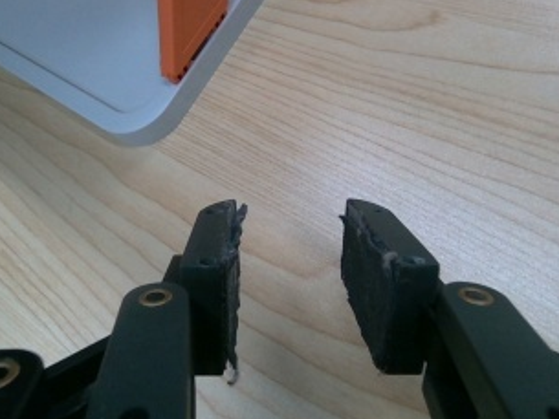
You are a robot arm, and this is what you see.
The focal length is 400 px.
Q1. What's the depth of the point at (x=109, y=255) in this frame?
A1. 0.156 m

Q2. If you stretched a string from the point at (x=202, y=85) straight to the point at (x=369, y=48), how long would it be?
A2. 0.069 m

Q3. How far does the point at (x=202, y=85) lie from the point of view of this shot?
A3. 0.167 m

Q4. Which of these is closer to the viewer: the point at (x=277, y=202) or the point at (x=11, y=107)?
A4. the point at (x=277, y=202)

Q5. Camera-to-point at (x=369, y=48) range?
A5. 0.153 m

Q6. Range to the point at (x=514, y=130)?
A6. 0.131 m

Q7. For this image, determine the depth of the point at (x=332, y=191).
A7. 0.141 m

